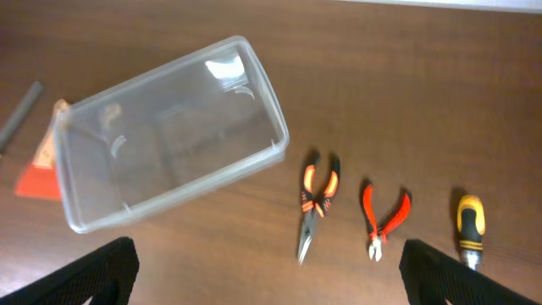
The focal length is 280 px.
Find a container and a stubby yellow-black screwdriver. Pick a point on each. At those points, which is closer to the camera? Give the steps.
Container: pixel (179, 130), depth ~ 48.9 cm
Stubby yellow-black screwdriver: pixel (471, 220), depth ~ 37.0 cm
Depths: 37.0 < 48.9
Closer to the camera: stubby yellow-black screwdriver
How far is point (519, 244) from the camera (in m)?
0.379
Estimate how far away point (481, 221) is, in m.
0.367
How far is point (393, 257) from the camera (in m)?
0.393
